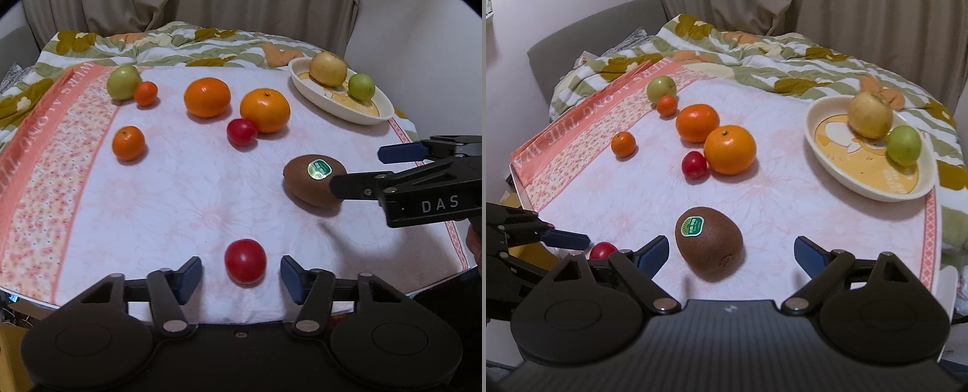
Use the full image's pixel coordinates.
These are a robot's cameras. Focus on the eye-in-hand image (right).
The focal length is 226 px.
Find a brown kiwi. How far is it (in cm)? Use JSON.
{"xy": [709, 246], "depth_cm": 16.6}
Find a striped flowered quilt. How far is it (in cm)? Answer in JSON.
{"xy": [756, 61], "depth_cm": 86.4}
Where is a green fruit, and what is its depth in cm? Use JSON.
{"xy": [904, 145], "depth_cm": 21.3}
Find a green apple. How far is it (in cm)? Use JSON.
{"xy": [661, 87], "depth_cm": 34.8}
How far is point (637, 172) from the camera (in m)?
0.277
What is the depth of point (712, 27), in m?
0.991
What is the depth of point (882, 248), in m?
0.183
